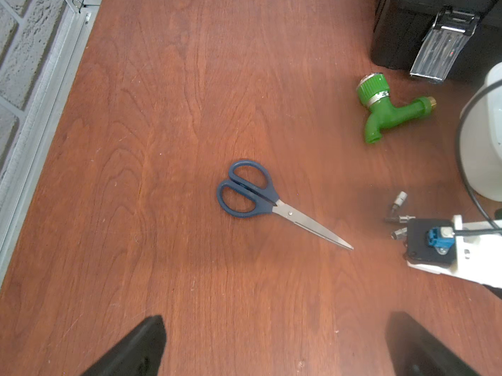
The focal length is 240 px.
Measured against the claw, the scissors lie left.
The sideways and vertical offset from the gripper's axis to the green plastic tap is 14.3cm to the right and 2.5cm up.
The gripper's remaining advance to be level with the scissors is 18.3cm.
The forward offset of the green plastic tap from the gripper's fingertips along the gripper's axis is 25.2cm.
